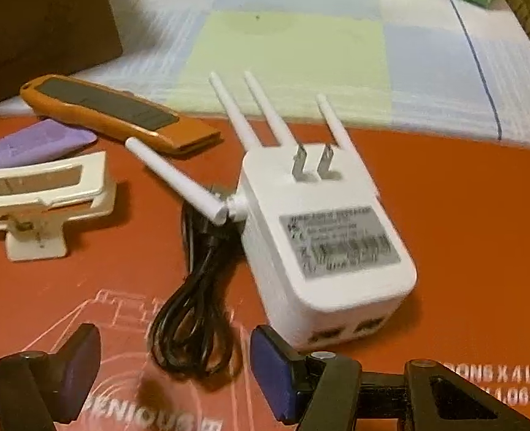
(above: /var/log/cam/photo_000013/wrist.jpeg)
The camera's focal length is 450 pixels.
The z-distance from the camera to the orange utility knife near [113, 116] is 265 mm.
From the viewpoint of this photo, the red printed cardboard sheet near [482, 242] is 227 mm away.
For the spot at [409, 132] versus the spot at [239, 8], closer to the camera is the spot at [409, 132].
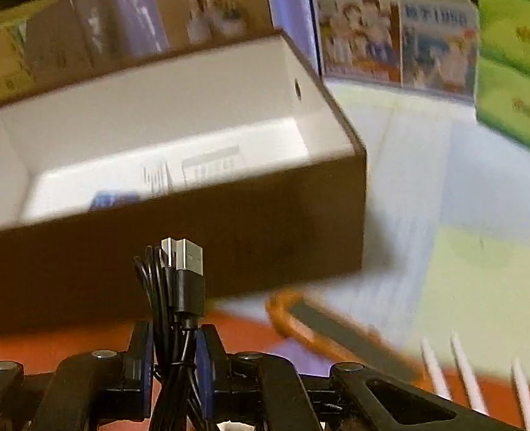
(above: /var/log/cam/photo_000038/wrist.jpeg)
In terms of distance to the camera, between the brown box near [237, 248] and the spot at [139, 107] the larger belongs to the spot at [139, 107].
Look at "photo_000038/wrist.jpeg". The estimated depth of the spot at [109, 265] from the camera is 312 mm.
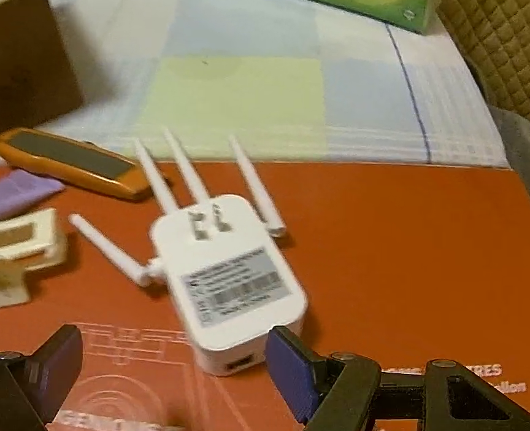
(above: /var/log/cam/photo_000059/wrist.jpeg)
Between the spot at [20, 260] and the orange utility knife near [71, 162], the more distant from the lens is the orange utility knife near [71, 162].
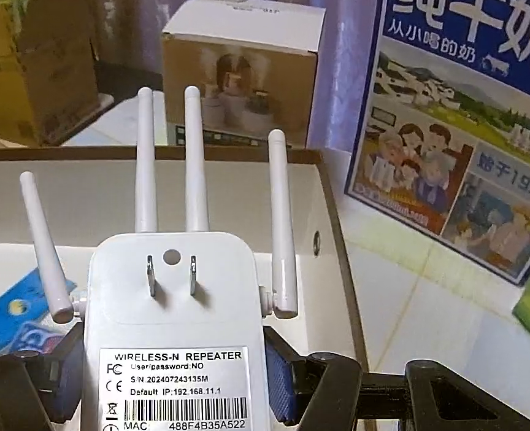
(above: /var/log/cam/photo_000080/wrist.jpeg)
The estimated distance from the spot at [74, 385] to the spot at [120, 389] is 13 mm.
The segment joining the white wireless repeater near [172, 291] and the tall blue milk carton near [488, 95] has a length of 334 mm.
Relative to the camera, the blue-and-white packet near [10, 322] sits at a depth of 326 mm.
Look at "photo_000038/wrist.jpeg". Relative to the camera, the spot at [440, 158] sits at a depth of 459 mm.
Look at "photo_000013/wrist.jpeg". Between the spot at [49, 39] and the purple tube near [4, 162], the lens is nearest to the purple tube near [4, 162].
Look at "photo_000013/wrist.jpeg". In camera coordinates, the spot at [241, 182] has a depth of 207 mm.
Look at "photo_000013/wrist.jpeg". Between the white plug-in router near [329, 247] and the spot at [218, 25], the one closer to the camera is the white plug-in router near [329, 247].
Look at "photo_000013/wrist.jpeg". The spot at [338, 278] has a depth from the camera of 170 mm.
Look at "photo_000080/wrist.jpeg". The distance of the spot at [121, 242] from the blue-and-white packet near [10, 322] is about 263 mm.
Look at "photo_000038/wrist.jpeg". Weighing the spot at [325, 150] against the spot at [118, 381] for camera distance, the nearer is the spot at [118, 381].
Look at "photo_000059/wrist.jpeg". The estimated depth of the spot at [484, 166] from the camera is 315 mm.
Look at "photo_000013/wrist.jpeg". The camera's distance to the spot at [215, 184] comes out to 254 mm.
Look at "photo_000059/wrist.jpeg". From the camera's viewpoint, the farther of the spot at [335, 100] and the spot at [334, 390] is the spot at [335, 100].
